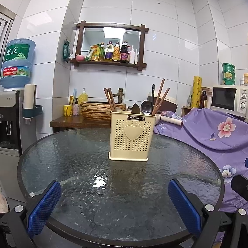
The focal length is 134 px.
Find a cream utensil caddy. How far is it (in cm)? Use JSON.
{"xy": [130, 135], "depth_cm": 40.9}
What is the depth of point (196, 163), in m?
0.45
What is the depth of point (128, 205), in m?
0.25
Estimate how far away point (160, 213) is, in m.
0.23
